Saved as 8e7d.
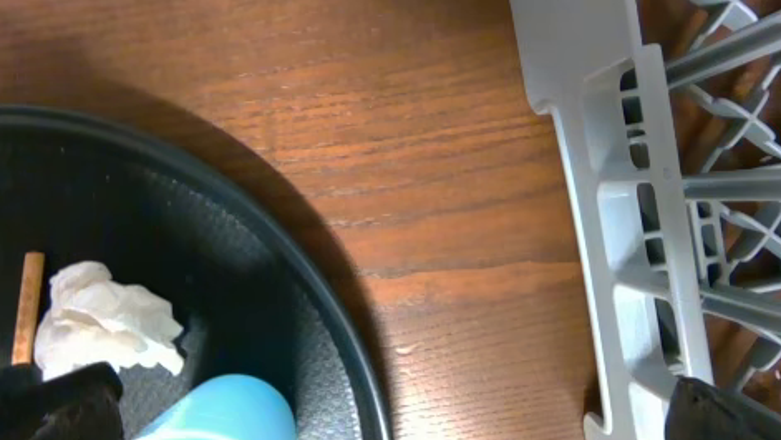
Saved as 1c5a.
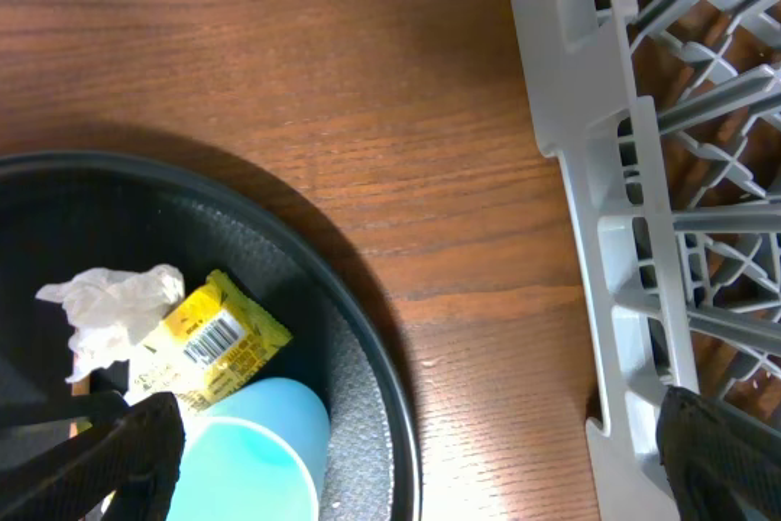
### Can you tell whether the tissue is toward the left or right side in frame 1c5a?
left

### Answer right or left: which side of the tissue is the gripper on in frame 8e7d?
right

